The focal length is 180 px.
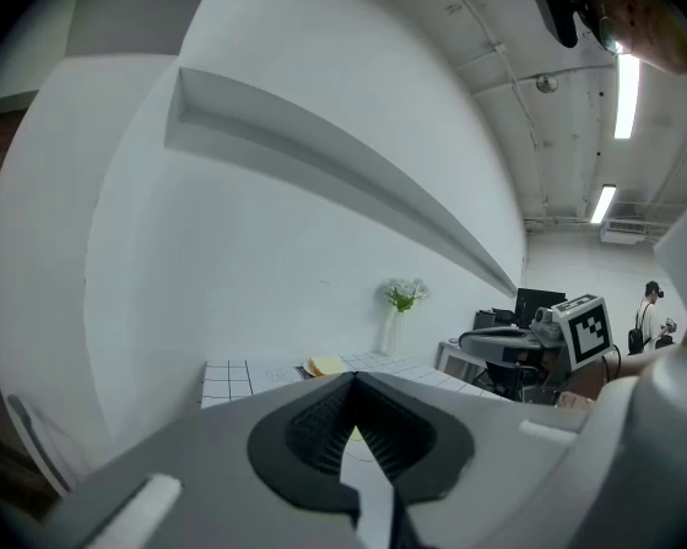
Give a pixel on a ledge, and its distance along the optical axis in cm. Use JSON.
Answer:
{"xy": [335, 145], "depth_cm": 53.4}

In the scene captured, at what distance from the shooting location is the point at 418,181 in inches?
25.73

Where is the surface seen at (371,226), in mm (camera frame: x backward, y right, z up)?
(-740, 111, 199)

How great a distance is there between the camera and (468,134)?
0.984m

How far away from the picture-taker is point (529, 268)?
299.6 centimetres

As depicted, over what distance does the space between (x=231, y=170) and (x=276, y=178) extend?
5.31 inches

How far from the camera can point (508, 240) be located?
5.517 ft

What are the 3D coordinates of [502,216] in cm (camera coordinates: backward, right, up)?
(-148.9, 161.6, 62.7)

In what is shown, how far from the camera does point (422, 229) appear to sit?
94.0 centimetres

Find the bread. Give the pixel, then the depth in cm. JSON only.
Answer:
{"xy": [325, 367], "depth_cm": 56.4}

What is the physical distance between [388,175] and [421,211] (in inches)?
12.99

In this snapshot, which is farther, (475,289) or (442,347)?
(475,289)

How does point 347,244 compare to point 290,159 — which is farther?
point 347,244

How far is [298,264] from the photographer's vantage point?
588mm

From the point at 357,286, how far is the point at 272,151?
555 mm

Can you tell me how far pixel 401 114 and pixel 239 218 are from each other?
0.709 meters

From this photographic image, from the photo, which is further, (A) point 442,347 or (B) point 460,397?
(A) point 442,347

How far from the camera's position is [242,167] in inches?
18.43

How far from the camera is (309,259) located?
23.87 inches
